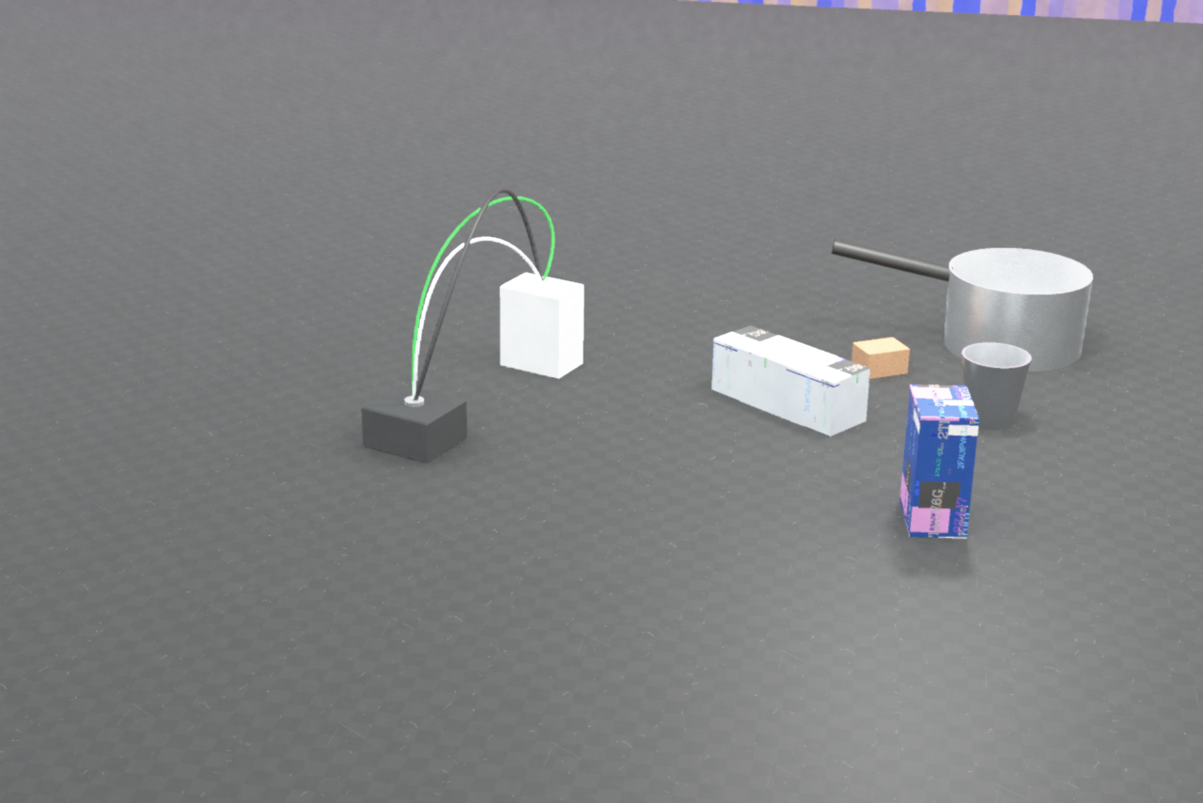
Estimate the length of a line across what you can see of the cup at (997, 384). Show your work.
Physical span ≈ 11.9 cm
Edges: (997, 343), (997, 430)
Apparent span = 430 − 343 = 87 px
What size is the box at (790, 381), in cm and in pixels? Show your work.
Physical span ≈ 22.0 cm
Edges: (713, 353), (865, 408)
Apparent span = √((865 − 713)² + (408 − 353)²) = 162 px
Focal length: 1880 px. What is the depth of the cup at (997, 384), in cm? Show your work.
Distance = focal length × physical span ÷ apparent span = 1880 × 11.9 ÷ 87 = 257.1 cm
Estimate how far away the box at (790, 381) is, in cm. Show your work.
Distance = focal length × physical span ÷ apparent span = 1880 × 22.0 ÷ 162 = 255.3 cm
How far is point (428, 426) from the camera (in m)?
2.29
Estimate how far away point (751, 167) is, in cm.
353.7
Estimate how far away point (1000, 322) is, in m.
2.60
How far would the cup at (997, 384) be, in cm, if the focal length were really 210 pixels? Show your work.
Distance = focal length × physical span ÷ apparent span = 210 × 11.9 ÷ 87 = 28.7 cm
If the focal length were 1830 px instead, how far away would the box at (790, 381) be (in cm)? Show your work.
Distance = focal length × physical span ÷ apparent span = 1830 × 22.0 ÷ 162 = 248.5 cm
